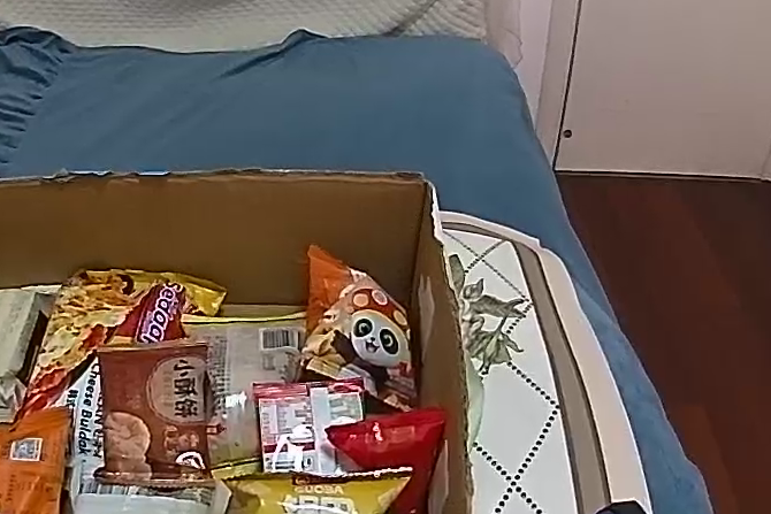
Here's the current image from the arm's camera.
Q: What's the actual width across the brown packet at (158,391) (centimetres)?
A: 5.5 cm
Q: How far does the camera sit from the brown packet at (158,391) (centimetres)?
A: 35.9 cm
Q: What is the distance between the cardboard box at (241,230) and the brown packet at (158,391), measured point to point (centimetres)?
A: 10.4 cm
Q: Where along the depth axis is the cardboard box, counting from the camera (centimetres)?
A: 40.3 cm
